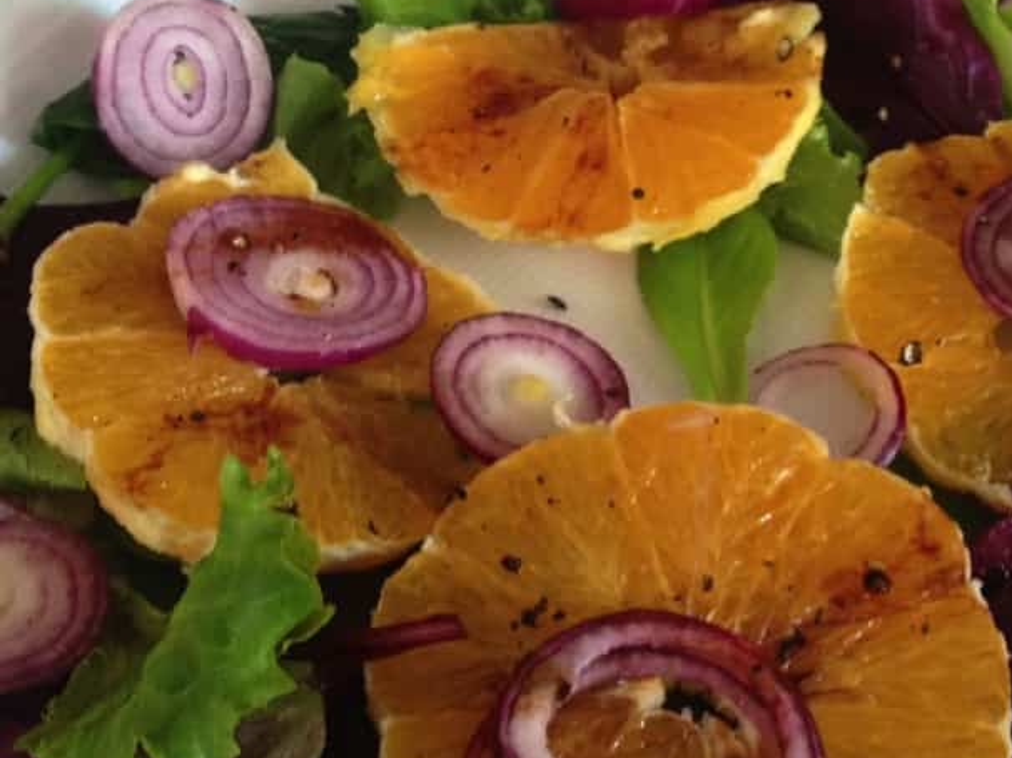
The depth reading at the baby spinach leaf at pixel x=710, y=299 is 16.4 inches.
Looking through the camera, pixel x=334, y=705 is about 14.1 inches away.
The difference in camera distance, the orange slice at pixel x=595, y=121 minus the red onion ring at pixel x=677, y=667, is 3.0 inches.
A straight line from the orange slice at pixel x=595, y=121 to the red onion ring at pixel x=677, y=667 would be 4.1 inches long.
